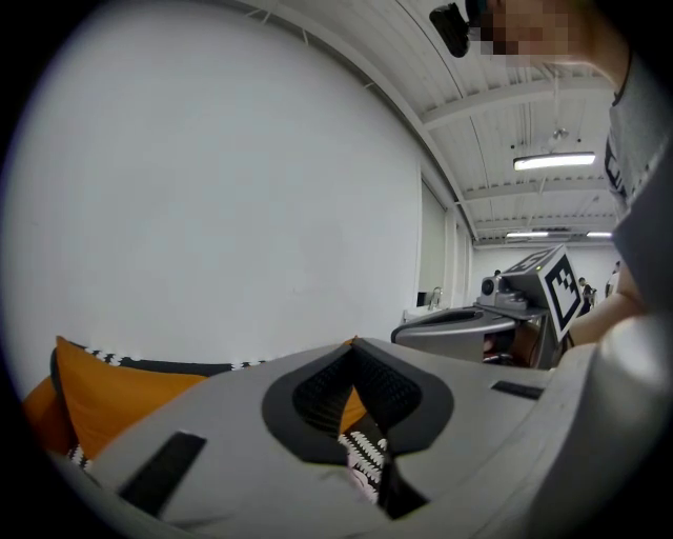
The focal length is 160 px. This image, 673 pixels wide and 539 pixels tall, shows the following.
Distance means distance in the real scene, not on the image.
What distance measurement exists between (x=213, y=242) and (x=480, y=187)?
357.8 centimetres

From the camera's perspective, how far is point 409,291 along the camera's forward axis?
4.319ft

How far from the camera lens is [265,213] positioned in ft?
1.970

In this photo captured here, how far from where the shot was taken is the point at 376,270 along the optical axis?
1028mm

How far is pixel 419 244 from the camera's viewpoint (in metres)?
1.450

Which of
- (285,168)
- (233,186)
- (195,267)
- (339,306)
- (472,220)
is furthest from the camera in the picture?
(472,220)

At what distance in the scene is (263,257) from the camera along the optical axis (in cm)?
59.6

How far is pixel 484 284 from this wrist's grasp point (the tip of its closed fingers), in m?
0.177

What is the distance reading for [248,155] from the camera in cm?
53.9

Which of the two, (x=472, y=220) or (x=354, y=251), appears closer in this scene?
(x=354, y=251)

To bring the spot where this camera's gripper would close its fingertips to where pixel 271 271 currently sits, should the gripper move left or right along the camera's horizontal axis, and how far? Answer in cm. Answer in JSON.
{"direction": "left", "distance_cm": 28.6}

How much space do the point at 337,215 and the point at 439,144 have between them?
1.991 metres

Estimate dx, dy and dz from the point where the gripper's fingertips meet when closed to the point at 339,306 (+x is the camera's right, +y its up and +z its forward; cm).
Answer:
(-1.4, -15.1, 71.3)

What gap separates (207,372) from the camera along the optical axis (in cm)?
39.9

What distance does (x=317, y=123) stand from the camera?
0.730 metres

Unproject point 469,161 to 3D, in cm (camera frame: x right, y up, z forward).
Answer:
(186.6, 154.3, 165.8)

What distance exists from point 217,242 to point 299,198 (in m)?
0.400

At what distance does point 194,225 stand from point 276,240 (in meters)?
0.318

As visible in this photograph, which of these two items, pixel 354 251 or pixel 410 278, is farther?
pixel 410 278

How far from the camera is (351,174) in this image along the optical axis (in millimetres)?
894

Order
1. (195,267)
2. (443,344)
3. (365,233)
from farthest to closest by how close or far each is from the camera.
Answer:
(365,233)
(195,267)
(443,344)

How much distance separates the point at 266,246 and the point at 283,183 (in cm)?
29.8

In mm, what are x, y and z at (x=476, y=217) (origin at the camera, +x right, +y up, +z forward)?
(3257, 1214, 3014)

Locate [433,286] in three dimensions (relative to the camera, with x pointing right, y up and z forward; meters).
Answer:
(1.367, -0.273, 2.126)

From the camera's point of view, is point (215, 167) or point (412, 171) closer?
point (215, 167)

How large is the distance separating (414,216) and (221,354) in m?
1.711

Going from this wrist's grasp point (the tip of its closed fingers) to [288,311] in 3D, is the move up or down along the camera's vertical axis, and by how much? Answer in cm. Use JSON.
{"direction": "down", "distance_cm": 13.1}
